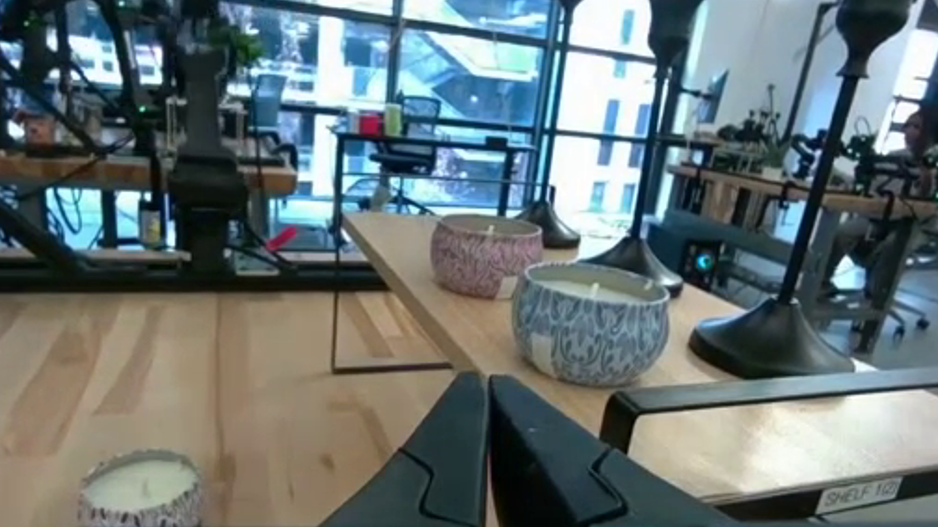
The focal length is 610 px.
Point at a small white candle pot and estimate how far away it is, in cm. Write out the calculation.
Position in the image: (140, 488)
Endpoints: (82, 489), (200, 489)
Apparent size = 200 - 82 = 118 px
Physical size ≈ 6.2 cm
Depth = focal length * physical size / apparent size = 610 * 6.2 / 118 = 32.1 cm
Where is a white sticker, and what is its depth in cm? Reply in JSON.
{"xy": [860, 494], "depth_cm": 19.5}
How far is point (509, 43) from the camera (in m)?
4.435
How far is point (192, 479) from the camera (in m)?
0.340
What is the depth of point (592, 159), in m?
4.897
